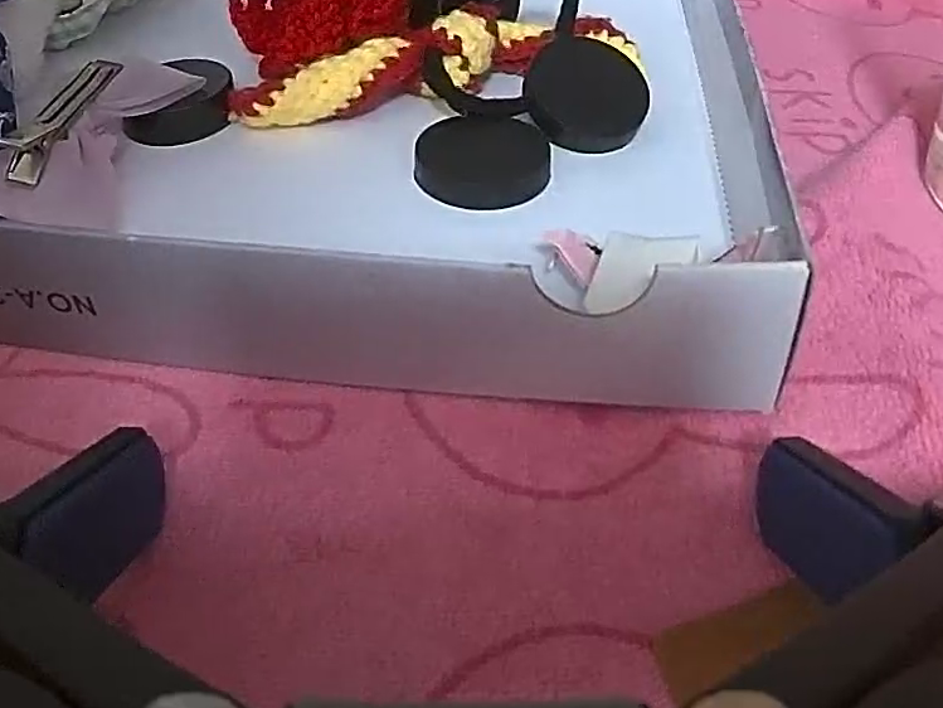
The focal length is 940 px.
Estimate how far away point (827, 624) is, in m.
0.067
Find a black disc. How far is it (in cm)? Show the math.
Pixel: (468, 161)
Opposite edges: (414, 163), (549, 163)
Span in pixels = 549 - 414 = 135 px
Actual span: about 3.2 cm
Distance from the camera = focal length * actual span / span in pixels = 940 * 3.2 / 135 = 22.3 cm
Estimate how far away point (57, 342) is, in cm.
17.8
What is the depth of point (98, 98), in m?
0.235
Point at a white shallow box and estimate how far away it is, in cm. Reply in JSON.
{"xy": [244, 263], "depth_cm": 15.8}
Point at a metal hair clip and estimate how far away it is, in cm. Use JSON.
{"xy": [28, 144], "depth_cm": 22.1}
